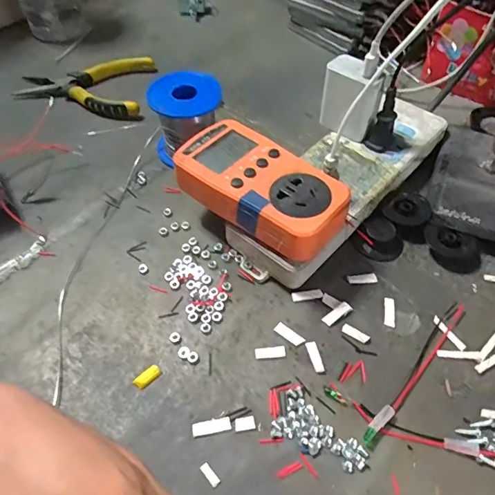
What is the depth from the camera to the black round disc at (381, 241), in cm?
35.2
